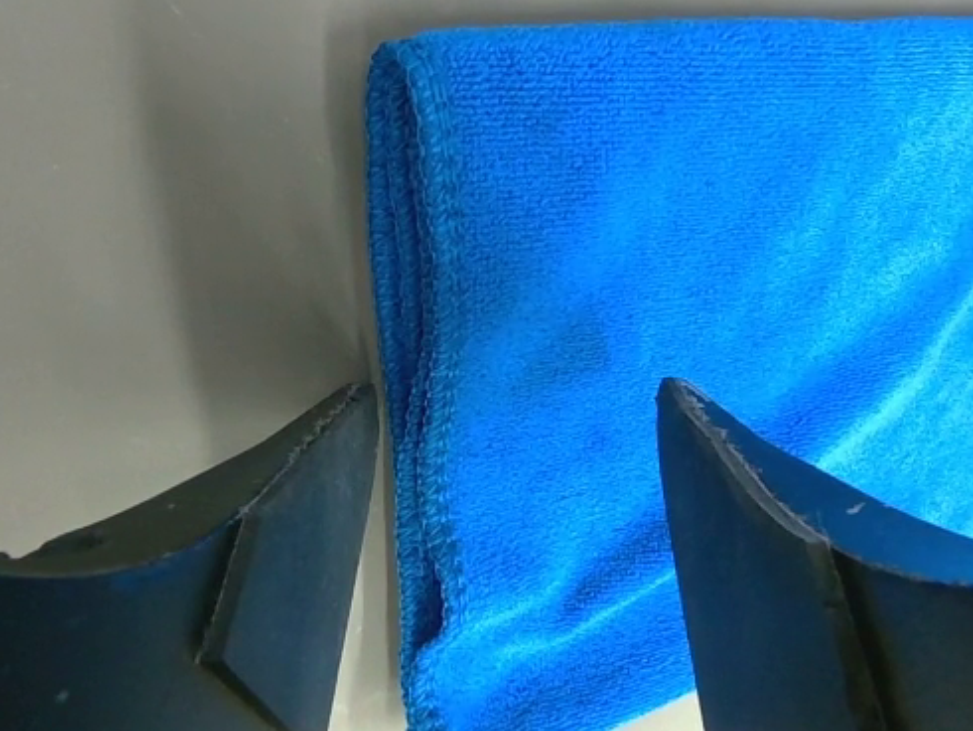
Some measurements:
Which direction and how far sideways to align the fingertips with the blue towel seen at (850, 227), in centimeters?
7.6 right

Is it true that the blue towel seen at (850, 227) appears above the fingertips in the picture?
yes

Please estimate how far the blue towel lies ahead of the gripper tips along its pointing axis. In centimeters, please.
4.3

